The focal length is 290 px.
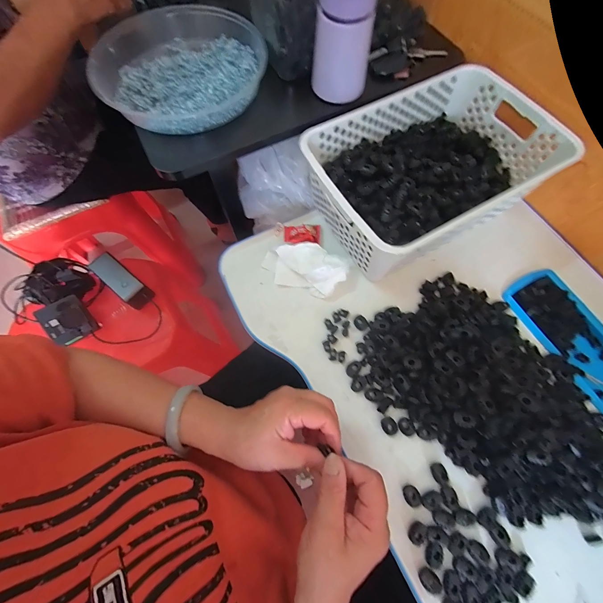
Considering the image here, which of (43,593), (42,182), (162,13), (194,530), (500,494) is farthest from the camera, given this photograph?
(42,182)

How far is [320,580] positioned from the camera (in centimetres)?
22.0

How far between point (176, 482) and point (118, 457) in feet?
0.17

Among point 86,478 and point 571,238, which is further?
point 571,238

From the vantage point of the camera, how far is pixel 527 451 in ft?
1.01

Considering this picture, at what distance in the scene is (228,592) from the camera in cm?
23.2

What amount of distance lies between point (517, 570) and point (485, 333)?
0.796ft

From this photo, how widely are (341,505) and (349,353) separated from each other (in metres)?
0.17

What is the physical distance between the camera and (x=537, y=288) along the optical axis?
0.41 metres

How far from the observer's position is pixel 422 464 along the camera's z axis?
328mm

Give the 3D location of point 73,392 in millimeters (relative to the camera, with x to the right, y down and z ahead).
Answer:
(-226, 90, 284)

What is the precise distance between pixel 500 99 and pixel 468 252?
0.23 metres

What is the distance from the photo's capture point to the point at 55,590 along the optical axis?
0.520 ft

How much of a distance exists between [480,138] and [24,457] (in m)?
0.64

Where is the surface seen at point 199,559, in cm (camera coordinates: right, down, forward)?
(-8.1, 20.5, 22.8)

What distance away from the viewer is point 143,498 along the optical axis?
221mm

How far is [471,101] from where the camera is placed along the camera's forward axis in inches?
17.82

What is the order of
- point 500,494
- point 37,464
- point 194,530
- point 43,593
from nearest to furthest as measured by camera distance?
1. point 43,593
2. point 37,464
3. point 194,530
4. point 500,494

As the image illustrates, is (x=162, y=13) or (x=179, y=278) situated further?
(x=179, y=278)

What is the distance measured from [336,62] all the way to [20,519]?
0.53 m

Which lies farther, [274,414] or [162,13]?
[162,13]

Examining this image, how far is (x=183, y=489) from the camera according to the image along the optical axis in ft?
0.82

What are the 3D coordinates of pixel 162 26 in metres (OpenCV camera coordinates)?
(-0.216, -0.427, 0.445)
